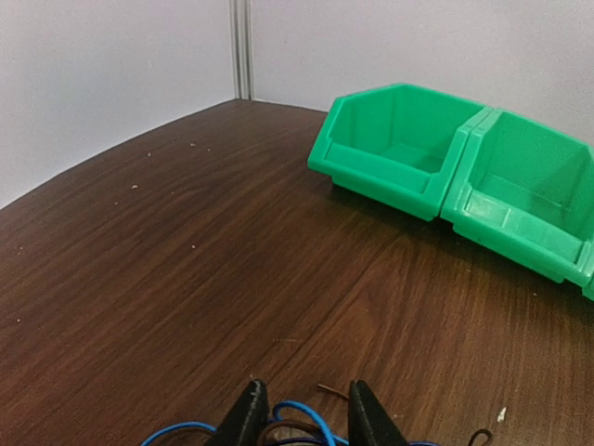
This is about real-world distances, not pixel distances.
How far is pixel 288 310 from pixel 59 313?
0.516 feet

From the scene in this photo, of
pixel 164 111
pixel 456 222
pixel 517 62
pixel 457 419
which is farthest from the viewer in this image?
pixel 164 111

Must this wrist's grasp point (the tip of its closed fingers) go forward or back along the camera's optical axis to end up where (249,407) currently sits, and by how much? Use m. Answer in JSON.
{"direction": "back", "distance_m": 0.019}

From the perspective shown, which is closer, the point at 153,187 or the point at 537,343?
the point at 537,343

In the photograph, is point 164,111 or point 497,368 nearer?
point 497,368

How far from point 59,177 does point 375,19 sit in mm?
523

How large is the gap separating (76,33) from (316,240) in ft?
1.444

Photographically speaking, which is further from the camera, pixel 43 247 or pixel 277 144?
pixel 277 144

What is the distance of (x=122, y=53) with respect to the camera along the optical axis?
37.3 centimetres

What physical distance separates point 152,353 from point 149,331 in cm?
1.6

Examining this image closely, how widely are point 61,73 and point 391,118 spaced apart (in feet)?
1.467

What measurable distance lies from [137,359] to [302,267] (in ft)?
0.384

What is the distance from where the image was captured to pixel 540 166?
0.873ft

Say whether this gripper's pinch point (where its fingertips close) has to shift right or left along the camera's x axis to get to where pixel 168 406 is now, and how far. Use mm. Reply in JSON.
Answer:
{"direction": "left", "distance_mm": 67}

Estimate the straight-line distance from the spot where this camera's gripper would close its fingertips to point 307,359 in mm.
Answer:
59

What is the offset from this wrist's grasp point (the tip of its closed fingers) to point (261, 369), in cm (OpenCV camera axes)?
(-2.3, 1.5, 5.2)

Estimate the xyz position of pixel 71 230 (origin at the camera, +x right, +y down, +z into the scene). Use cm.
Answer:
(-21.7, -0.1, 23.5)

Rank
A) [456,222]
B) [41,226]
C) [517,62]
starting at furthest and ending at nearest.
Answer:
[517,62] > [41,226] > [456,222]

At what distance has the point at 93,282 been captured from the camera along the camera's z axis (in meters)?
0.187

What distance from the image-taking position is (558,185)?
258 millimetres

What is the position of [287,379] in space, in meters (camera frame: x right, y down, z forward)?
(-0.008, 0.072, 0.141)

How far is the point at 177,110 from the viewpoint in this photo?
1.664 feet

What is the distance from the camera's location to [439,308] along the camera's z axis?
0.175 metres

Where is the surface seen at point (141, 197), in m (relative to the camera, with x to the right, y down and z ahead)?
(-0.161, -0.034, 0.279)

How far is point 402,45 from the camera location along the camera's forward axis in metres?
0.413

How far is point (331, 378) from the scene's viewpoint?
0.142 m

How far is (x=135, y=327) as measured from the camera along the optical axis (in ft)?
0.530
